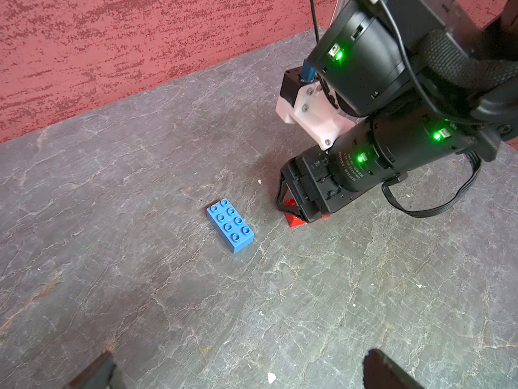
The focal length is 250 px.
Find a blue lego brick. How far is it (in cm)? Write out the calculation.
Position in the image: (224, 217)
Endpoints: (215, 203), (245, 246)
Apparent size = sqrt((245 - 215)^2 + (246 - 203)^2) = 52 px
Physical size ≈ 6.6 cm
Distance from the camera = focal length * physical size / apparent size = 250 * 6.6 / 52 = 31.7 cm
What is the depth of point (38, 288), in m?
0.28
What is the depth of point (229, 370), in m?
0.26
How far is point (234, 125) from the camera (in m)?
0.44
